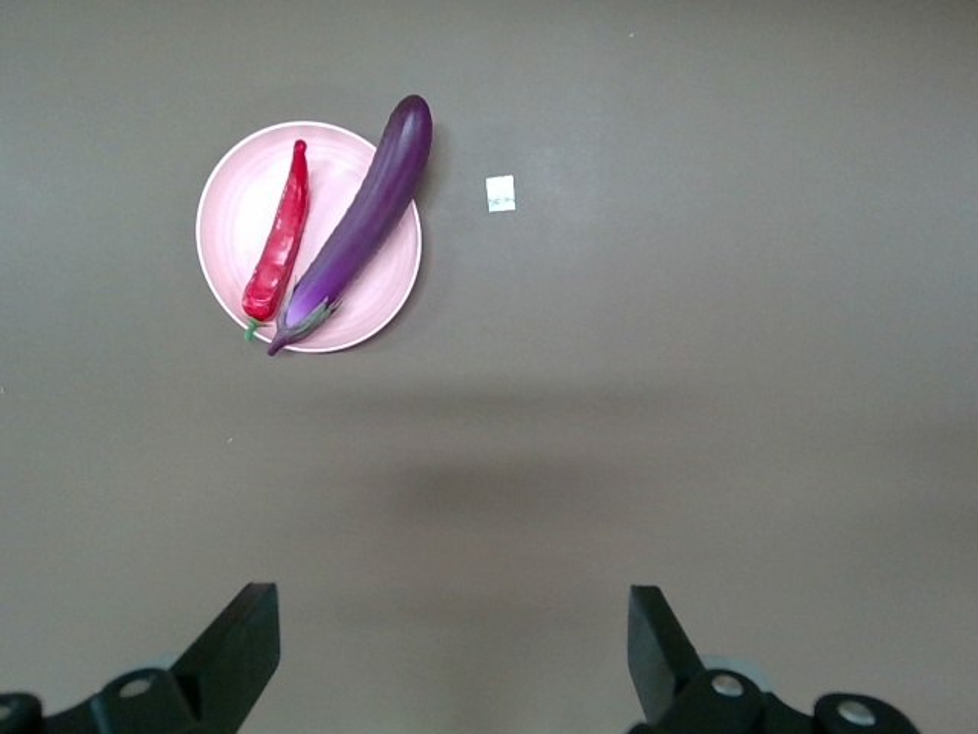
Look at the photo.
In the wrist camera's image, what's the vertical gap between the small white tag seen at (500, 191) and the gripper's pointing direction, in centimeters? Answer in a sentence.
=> The gripper's vertical error to the small white tag seen at (500, 191), expressed in its own frame, is 19.3 cm up.
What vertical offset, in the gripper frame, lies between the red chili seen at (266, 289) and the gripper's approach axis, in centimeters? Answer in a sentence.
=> On the wrist cam picture, the red chili seen at (266, 289) is away from where the fingers aim, vertically, by 10.4 cm up.
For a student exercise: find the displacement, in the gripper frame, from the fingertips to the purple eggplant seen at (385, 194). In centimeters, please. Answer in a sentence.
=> The fingertips will meet the purple eggplant seen at (385, 194) after a gripper-frame move of 7.7 cm to the left, 17.8 cm up and 33.0 cm forward.
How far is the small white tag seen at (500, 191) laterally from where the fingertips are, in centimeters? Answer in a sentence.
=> For the fingers to line up with the small white tag seen at (500, 191), the hand should shift 1.6 cm to the right.
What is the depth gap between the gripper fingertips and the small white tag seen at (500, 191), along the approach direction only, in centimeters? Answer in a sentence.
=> Only counting the approach direction, the small white tag seen at (500, 191) is forward of the fingertip plane by 38.7 cm.
